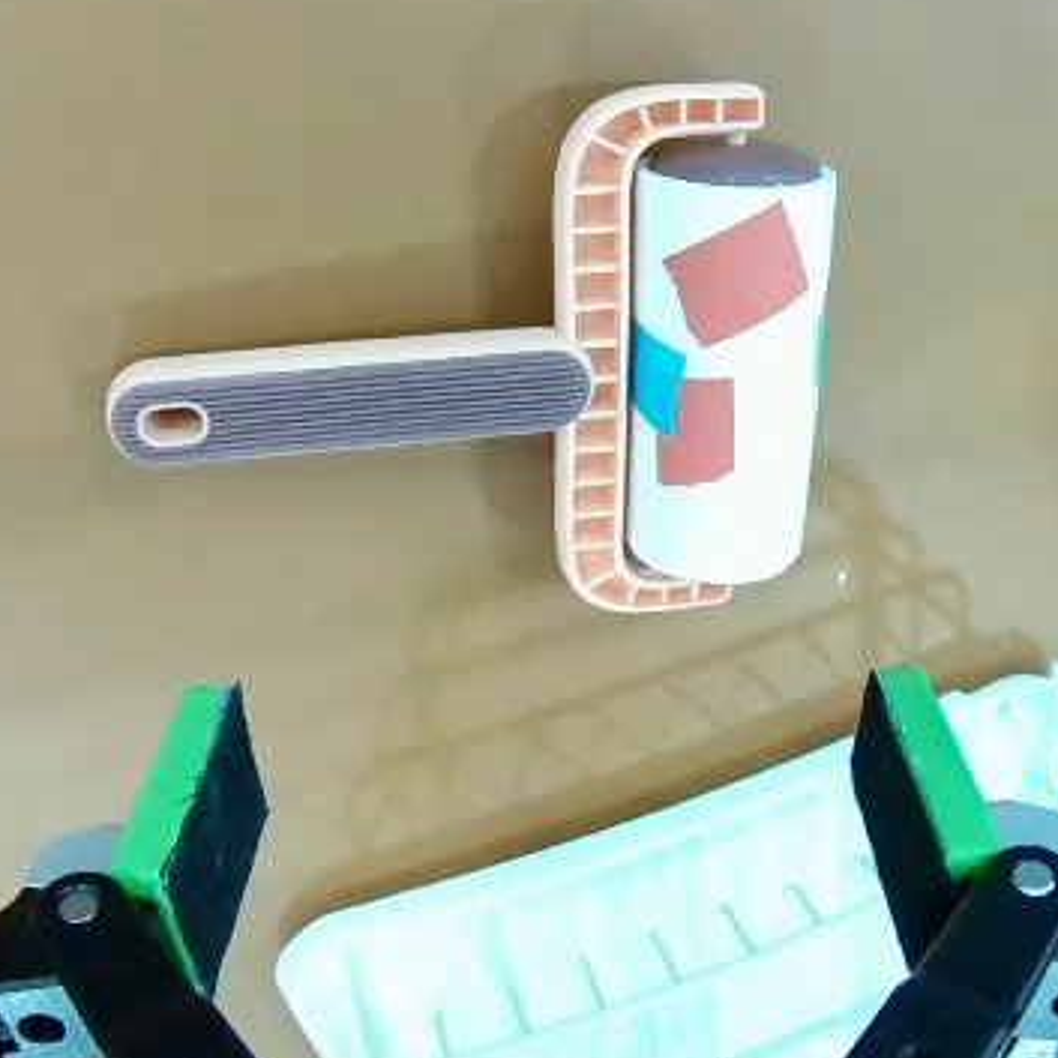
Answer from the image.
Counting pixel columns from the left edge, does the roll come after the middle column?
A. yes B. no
A
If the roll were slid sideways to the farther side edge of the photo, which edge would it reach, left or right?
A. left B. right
A
